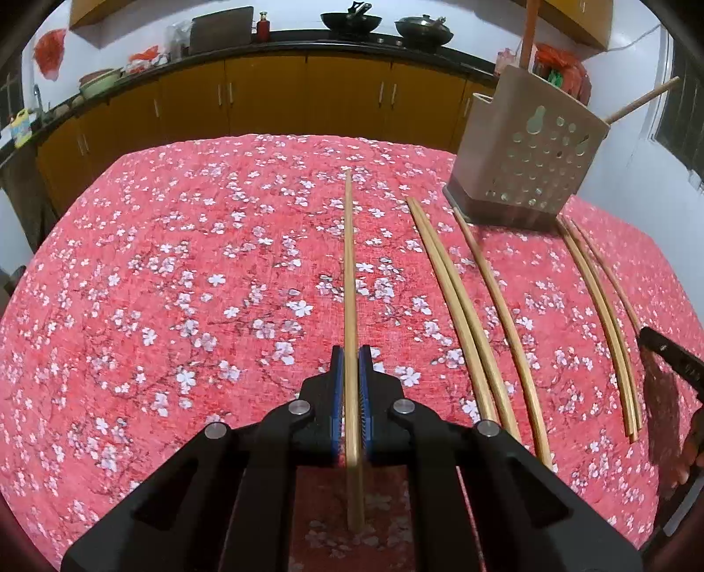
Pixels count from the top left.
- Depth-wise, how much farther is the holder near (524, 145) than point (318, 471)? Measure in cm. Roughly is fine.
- 6 cm
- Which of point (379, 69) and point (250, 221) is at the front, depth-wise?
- point (250, 221)
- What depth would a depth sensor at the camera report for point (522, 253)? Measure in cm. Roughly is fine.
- 20 cm
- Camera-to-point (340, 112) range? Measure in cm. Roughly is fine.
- 109 cm
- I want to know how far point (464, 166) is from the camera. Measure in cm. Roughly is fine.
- 21 cm
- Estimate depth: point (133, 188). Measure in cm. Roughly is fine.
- 21 cm
